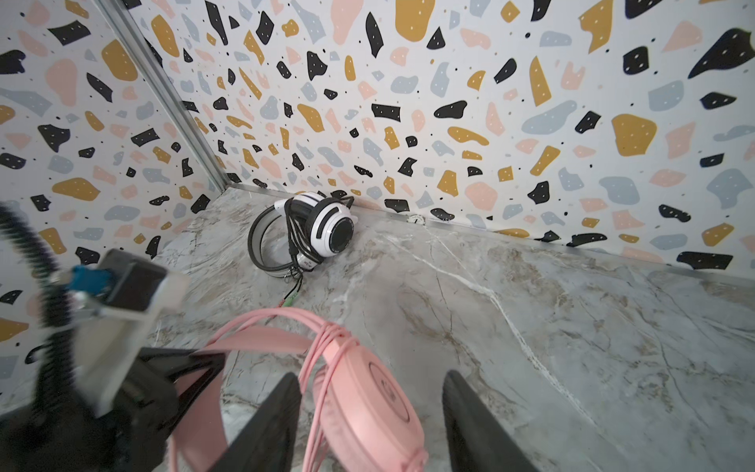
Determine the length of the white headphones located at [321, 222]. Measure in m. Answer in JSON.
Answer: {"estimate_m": 0.226}
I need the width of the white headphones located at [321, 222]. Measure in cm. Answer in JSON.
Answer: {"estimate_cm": 13.5}
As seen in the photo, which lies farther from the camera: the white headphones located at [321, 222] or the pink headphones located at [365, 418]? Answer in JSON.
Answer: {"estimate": "white headphones"}
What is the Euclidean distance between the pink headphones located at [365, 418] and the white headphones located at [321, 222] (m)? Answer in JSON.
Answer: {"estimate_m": 0.314}
